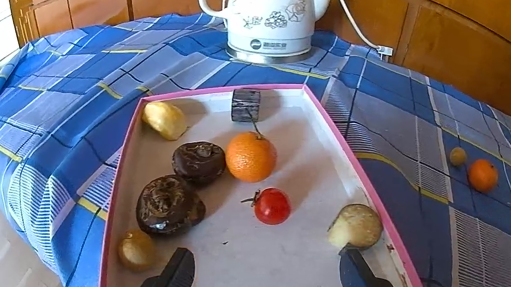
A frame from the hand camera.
If someone named the wrong side of the red tomato at (271,208) for the small yellow-green round fruit at (137,247) from the camera's view, which side would a correction say: right or left?
A. left B. right
=> A
With left and right reversed by mistake, which of the red tomato at (271,208) or the small yellow-green round fruit at (137,247) would be picked as 'the one on the right'?
A. the small yellow-green round fruit B. the red tomato
=> A
